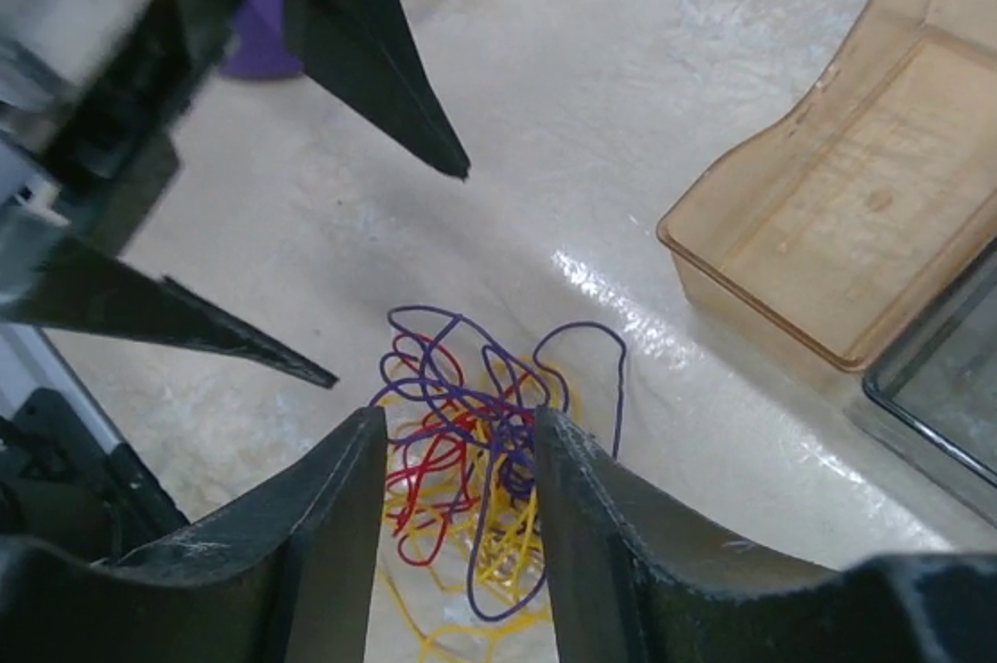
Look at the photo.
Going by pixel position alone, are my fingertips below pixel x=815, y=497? No
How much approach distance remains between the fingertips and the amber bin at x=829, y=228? 135mm
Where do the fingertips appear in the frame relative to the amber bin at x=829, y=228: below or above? Below
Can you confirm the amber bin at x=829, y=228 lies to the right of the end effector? Yes
